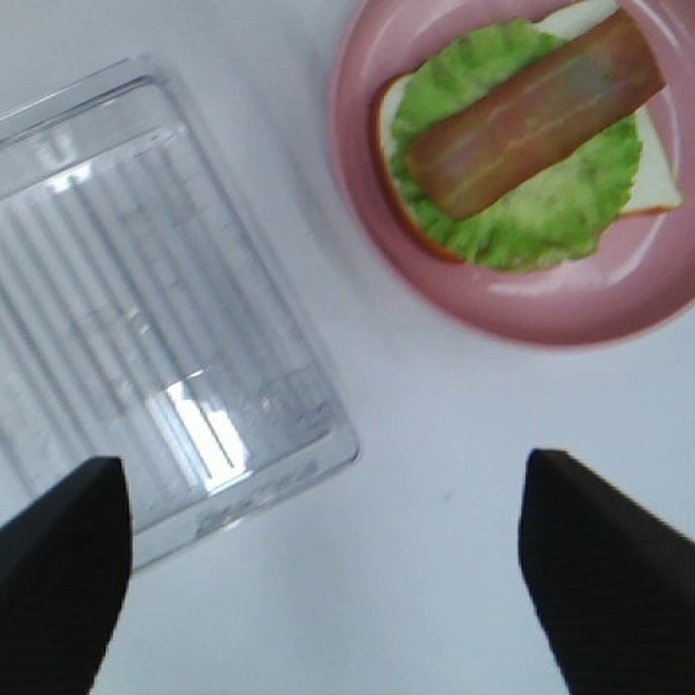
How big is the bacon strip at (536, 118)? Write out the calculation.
True size: about 12.3 cm
Edge pixels: (424, 189), (650, 47)
Size in the image = sqrt((650 - 424)^2 + (189 - 47)^2) = 267 px
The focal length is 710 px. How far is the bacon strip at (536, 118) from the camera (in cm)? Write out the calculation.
Depth = focal length * true size / size in the image = 710 * 12.3 / 267 = 32.7 cm
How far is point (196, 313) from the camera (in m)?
0.346
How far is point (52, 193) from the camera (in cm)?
33.9
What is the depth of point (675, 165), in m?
0.358
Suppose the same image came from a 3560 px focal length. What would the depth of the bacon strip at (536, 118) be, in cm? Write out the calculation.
Depth = focal length * true size / size in the image = 3560 * 12.3 / 267 = 164.0 cm
